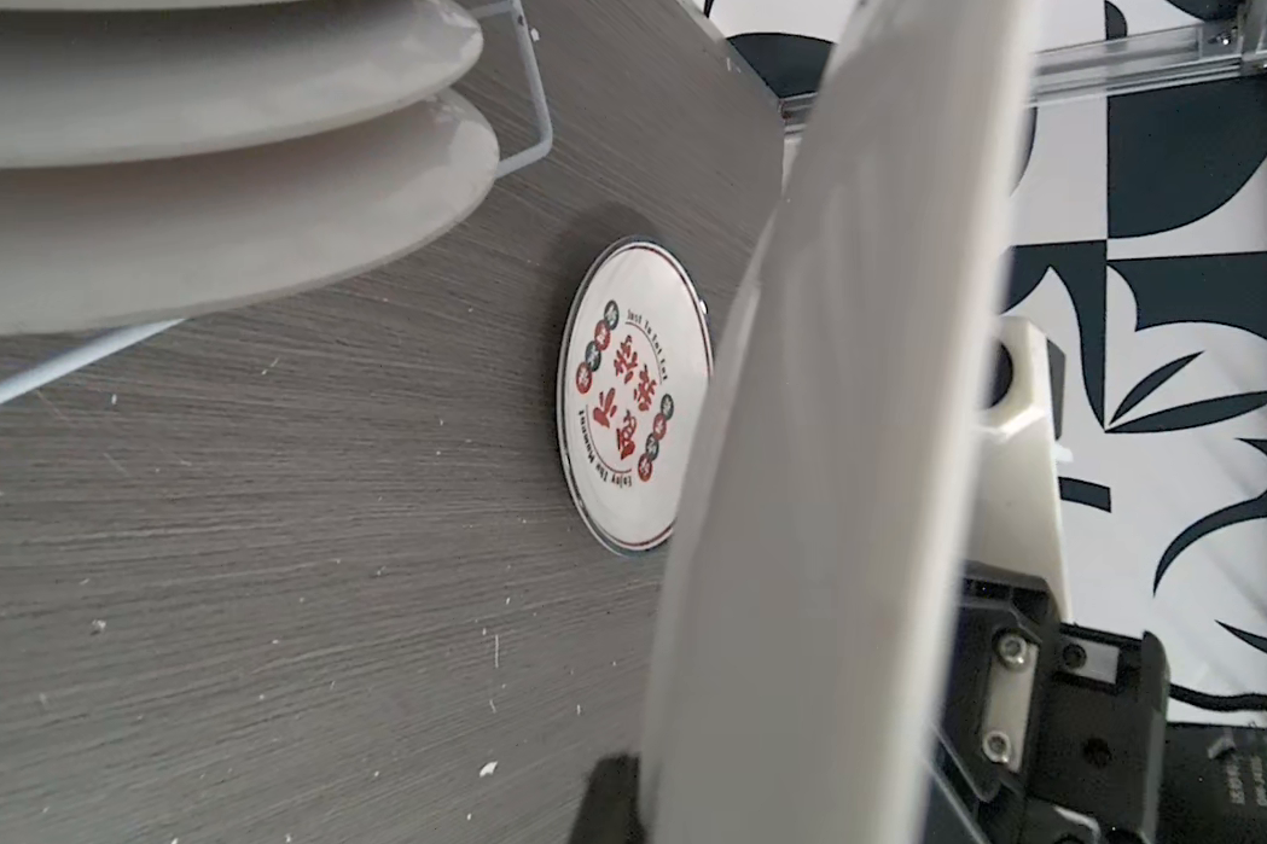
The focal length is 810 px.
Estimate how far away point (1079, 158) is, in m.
0.763
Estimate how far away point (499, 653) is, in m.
0.446
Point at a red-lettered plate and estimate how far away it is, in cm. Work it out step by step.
Pixel: (632, 379)
Opposite edges: (595, 534), (662, 248)
Span in pixels = sqrt((662 - 595)^2 + (534 - 248)^2) = 294 px
True span: about 19.2 cm
Depth = focal length * true span / span in pixels = 810 * 19.2 / 294 = 52.9 cm
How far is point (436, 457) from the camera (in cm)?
40.5
